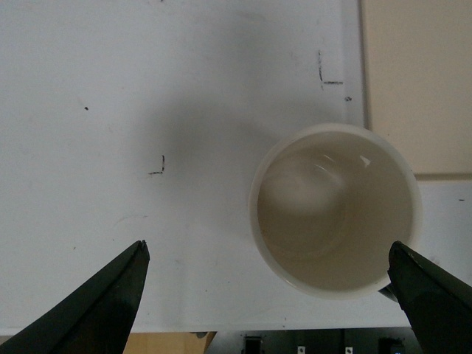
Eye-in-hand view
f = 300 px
> How far should you strafe to line up with the mug at [335, 210]?
A) right 7.2cm B) left 7.2cm
A
> How far ahead of the fingertips is the mug at [335, 210], measured along the gripper's pointing direction?
A) 11.6cm B) 4.1cm C) 6.9cm D) 19.5cm
A
